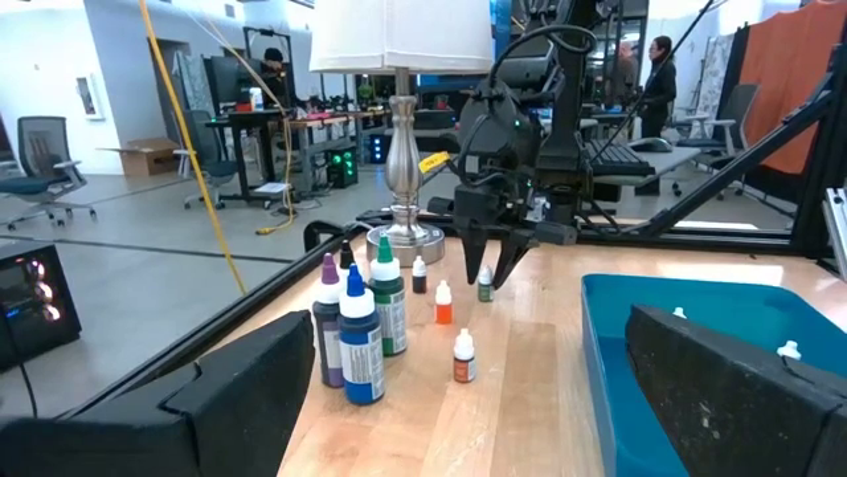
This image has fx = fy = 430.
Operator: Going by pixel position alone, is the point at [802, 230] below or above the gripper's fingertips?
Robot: above
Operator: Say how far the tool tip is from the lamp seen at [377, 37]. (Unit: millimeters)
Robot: 441mm
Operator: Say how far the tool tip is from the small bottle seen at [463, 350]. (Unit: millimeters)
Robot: 284mm
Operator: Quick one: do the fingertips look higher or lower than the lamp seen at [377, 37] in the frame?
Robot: lower
